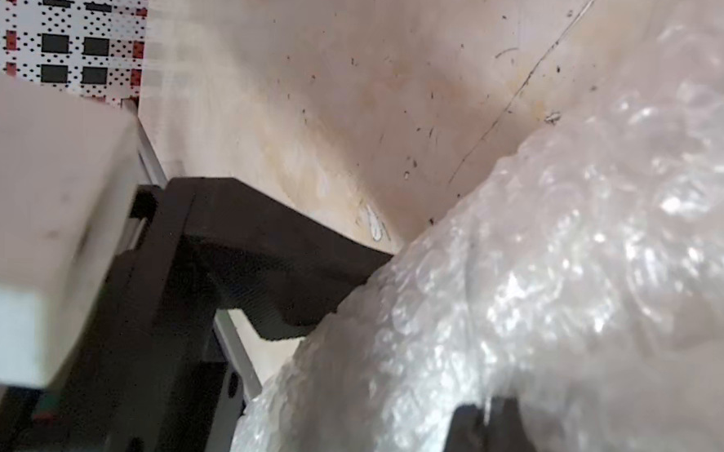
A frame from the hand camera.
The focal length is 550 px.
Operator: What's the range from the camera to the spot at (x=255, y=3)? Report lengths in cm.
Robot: Roughly 34.7 cm.
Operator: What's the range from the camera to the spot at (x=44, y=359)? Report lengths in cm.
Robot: Roughly 8.3 cm.
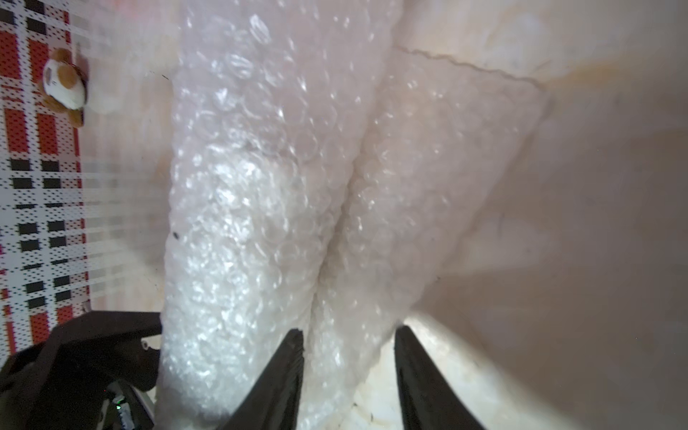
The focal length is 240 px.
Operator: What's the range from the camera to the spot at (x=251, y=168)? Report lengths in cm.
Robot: Roughly 8.9 cm.
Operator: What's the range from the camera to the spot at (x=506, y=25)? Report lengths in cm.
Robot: Roughly 8.7 cm.
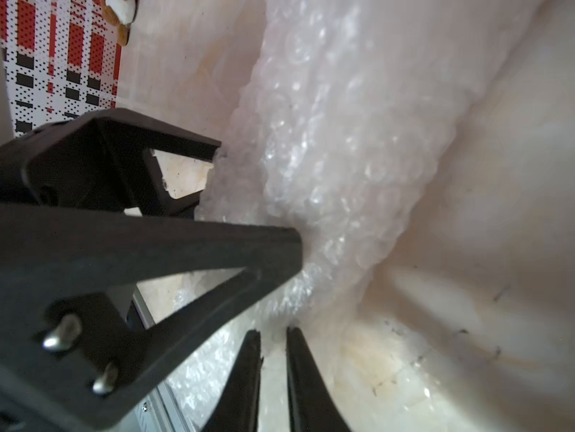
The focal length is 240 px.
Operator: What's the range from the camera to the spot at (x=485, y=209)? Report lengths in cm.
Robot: Roughly 9.5 cm.
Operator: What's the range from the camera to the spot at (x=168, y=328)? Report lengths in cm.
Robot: Roughly 8.1 cm.
